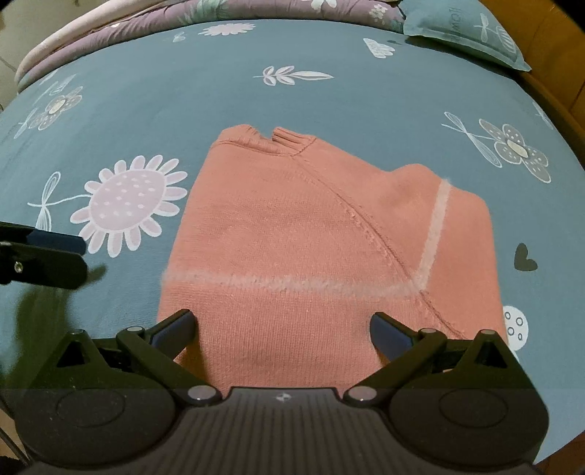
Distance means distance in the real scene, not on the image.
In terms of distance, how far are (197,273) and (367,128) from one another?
10.34 inches

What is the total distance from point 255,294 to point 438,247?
12.3 cm

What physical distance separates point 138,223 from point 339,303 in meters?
0.194

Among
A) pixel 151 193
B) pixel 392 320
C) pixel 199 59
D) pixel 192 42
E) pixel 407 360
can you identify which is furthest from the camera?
pixel 192 42

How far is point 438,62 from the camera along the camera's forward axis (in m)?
0.445

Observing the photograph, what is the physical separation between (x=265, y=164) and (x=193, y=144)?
126 mm

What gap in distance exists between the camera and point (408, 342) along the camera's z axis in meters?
0.090

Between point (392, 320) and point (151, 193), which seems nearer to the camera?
point (392, 320)

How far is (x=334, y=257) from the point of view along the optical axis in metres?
0.156

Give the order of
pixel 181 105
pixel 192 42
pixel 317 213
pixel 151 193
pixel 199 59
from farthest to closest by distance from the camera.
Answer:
pixel 192 42 → pixel 199 59 → pixel 181 105 → pixel 151 193 → pixel 317 213

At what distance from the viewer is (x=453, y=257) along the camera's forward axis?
0.158 metres

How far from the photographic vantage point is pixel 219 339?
135 millimetres

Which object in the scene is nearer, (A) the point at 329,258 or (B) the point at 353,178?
(A) the point at 329,258

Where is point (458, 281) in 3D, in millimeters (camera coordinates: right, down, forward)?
(114, 19, 150)

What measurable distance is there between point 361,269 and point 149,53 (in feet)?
2.304

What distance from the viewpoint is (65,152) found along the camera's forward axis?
0.296 meters

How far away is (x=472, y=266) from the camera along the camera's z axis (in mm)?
156

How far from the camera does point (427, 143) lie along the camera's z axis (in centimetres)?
28.6

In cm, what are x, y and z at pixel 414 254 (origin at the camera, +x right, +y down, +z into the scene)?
(8.2, 0.1, 15.7)

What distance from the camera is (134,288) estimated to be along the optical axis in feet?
0.651

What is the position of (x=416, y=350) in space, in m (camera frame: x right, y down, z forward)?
(0.042, 0.030, 0.074)

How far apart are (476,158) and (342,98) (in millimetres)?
200

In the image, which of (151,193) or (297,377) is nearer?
(297,377)
